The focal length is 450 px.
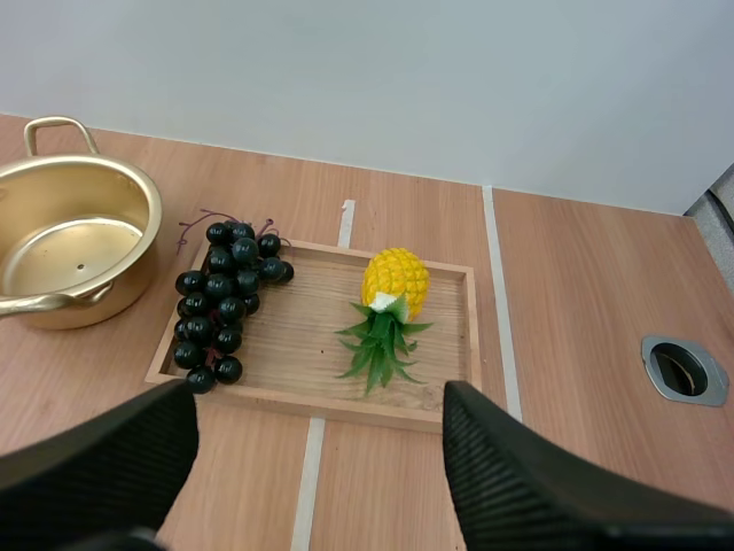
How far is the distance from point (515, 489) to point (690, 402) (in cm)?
43.3

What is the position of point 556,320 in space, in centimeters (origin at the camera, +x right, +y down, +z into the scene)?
(18.5, 4.0, 43.8)

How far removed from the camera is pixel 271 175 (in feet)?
1.679

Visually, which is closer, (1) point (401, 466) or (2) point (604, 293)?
(1) point (401, 466)

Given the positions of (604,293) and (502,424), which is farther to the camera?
(604,293)

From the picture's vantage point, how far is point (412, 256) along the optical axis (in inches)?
15.05

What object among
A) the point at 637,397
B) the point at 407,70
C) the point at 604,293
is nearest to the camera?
the point at 637,397

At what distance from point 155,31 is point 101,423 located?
18.04 inches

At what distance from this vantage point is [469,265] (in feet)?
1.530

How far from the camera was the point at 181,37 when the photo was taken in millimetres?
426

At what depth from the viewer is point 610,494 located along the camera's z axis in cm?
6.1

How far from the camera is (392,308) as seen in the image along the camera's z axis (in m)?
0.351

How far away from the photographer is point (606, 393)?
0.398 metres

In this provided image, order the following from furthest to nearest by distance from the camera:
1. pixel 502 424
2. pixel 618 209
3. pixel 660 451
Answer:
pixel 618 209 → pixel 660 451 → pixel 502 424

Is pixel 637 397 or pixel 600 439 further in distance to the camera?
pixel 637 397

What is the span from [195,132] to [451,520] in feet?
1.566

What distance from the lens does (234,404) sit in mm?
347

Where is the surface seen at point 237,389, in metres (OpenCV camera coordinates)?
(-0.100, 0.083, 0.335)

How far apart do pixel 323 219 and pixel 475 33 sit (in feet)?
0.757

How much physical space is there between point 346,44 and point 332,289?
23.4 cm

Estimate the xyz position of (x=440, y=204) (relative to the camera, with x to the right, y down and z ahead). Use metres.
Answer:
(0.082, -0.087, 0.516)

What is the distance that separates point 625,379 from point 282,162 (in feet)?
1.406

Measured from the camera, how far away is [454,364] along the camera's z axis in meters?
0.387
